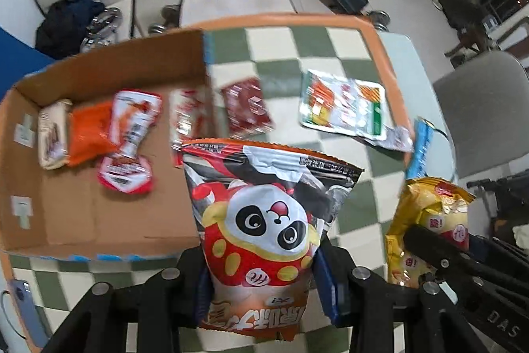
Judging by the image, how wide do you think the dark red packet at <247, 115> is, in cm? I'd say 5.8 cm.
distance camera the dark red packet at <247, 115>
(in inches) About 13.6 in from the camera.
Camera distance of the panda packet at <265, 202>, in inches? Maybe 3.4 in.
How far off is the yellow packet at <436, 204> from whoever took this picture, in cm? I'd estimate 13.1 cm.
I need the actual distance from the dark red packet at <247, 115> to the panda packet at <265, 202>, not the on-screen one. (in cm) Straight line: 27.3 cm.
